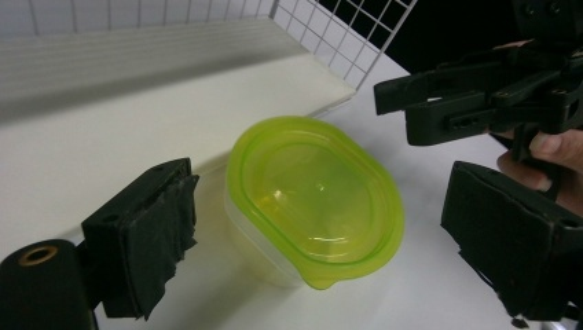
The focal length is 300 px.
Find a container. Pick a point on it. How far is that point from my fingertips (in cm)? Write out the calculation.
Where the fingertips would meet: at (317, 185), depth ≈ 11.4 cm
Container: at (312, 200), depth ≈ 16.6 cm
Ahead = object depth - fingertip depth = 16.6 - 11.4 = 5.2 cm
Right of the fingertips ≈ 0.2 cm
Down from the fingertips ≈ 1.2 cm
Total distance = √(ahead² + right² + down²) = √(5.2² + 0.2² + 1.2²) = 5.3 cm
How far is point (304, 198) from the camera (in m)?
0.165
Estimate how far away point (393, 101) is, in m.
0.229
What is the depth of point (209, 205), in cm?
20.1
